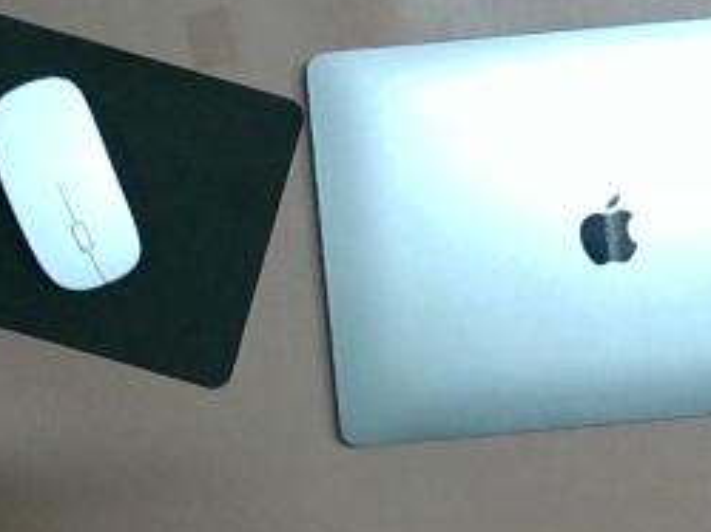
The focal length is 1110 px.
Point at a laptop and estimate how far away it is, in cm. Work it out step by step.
Position in the image: (607, 223)
Opposite edges: (590, 32), (625, 423)
Apparent span = √((625 - 590)² + (423 - 32)²) = 393 px
Actual span ≈ 21.0 cm
Distance = focal length · actual span / apparent span = 1110 · 21.0 / 393 = 59.3 cm
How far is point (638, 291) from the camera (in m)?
0.59
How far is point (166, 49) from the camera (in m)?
0.58
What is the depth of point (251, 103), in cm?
58.6
